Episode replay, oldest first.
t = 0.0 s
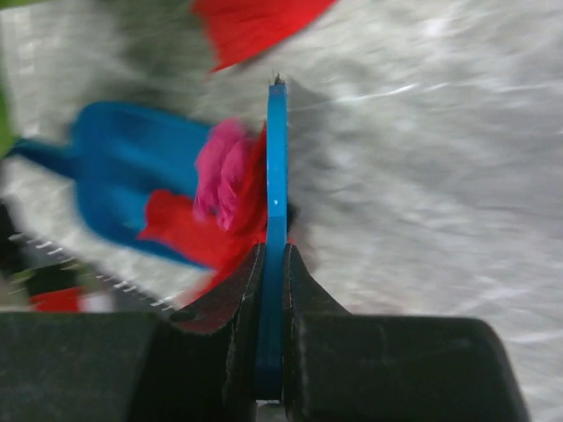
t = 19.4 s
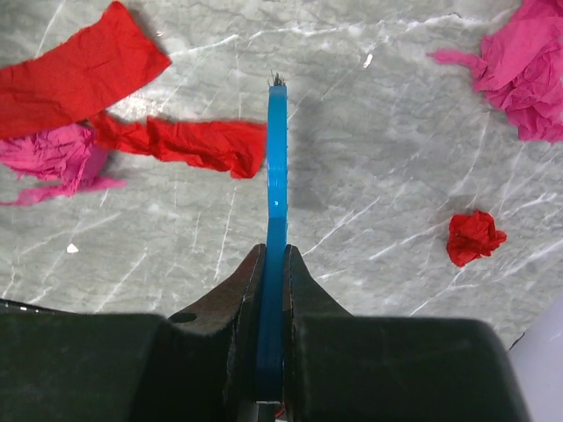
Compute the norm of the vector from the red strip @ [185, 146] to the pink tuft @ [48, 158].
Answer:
3 inches
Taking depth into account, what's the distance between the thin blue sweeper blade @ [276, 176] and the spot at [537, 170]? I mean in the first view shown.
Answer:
6 inches
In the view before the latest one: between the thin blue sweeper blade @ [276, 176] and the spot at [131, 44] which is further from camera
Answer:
the spot at [131, 44]
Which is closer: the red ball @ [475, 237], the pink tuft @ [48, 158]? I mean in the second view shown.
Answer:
the pink tuft
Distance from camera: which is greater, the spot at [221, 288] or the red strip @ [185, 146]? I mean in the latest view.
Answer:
the red strip @ [185, 146]
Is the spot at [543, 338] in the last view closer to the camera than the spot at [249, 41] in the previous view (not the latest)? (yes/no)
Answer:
no
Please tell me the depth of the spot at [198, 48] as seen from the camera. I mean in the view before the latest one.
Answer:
8 inches
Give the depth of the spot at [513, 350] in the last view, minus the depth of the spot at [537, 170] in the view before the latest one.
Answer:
7 inches
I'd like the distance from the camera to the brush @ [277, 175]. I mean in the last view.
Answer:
6 inches
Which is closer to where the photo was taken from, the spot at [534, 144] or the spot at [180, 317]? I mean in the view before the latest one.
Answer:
the spot at [180, 317]
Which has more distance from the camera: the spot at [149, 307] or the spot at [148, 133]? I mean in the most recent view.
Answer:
the spot at [149, 307]
